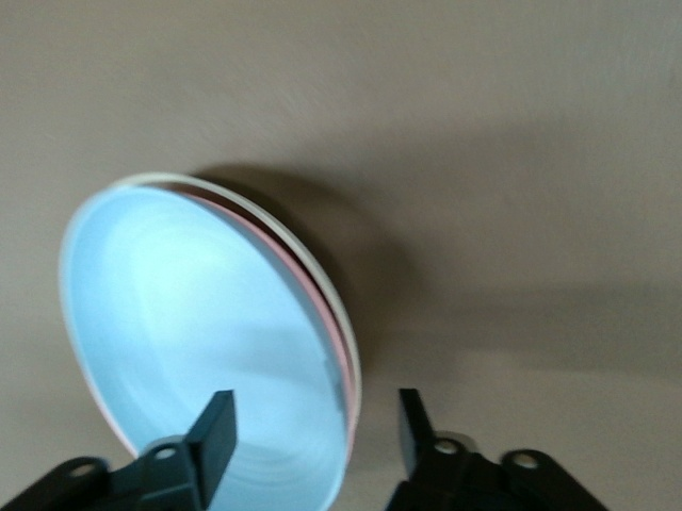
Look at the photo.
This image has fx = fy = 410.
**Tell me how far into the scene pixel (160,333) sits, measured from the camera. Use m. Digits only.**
0.252

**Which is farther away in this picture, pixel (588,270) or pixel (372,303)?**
pixel (372,303)

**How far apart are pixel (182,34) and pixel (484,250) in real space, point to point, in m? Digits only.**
0.175

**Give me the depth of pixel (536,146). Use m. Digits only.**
0.154

